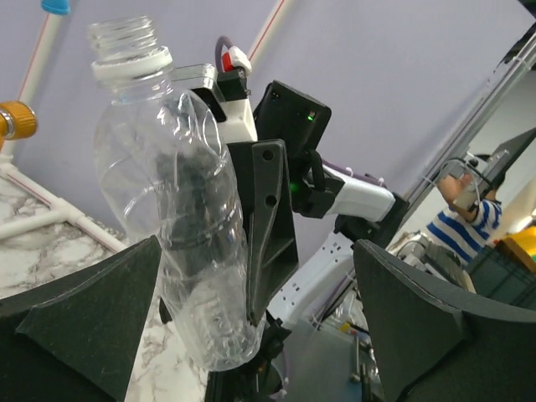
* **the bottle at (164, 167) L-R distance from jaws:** left by 3.9 cm
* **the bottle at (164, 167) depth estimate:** 14.2 cm
